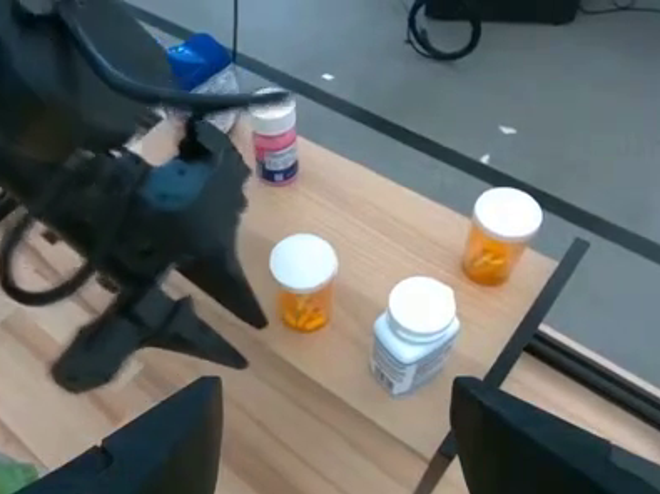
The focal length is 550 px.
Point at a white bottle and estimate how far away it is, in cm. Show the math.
Location: (416, 326)
Endpoints: (376, 319), (447, 353)
Size in pixels = √((447 - 376)² + (353 - 319)²) = 79 px
Physical size ≈ 4.9 cm
Distance from the camera = focal length × physical size / size in pixels = 550 × 4.9 / 79 = 34.1 cm
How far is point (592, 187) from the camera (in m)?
1.743
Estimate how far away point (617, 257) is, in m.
1.596
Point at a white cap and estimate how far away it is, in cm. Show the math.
Location: (508, 216)
Endpoints: (477, 203), (540, 225)
Size in pixels = √((540 - 477)² + (225 - 203)²) = 67 px
Physical size ≈ 4.4 cm
Distance from the camera = focal length × physical size / size in pixels = 550 × 4.4 / 67 = 36.1 cm
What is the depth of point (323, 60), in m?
2.213
